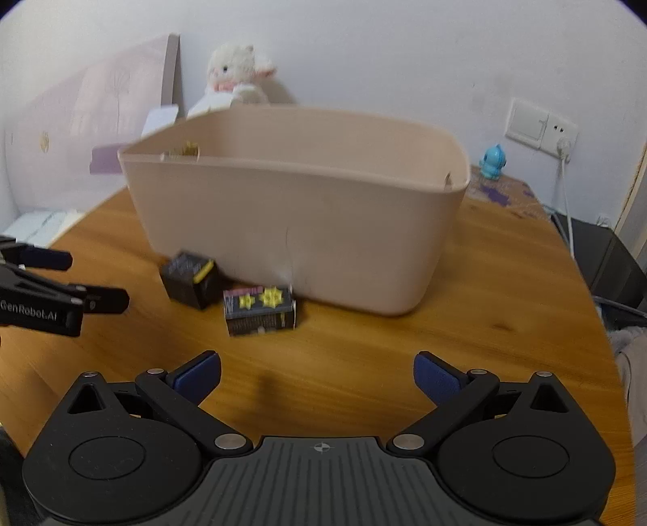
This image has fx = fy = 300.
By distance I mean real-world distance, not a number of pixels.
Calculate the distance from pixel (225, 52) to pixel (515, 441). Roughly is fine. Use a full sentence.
Measured point to point, pixel (225, 52) and pixel (515, 441) are 27 inches apart.

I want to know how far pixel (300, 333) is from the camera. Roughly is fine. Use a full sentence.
Looking through the camera, pixel (300, 333) is about 9 inches away.

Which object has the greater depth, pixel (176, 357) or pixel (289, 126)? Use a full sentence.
Out of pixel (176, 357) and pixel (289, 126), the one further from the camera is pixel (289, 126).

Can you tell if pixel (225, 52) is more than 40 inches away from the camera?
No.

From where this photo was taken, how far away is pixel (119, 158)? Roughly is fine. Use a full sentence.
Looking through the camera, pixel (119, 158) is about 8 inches away.

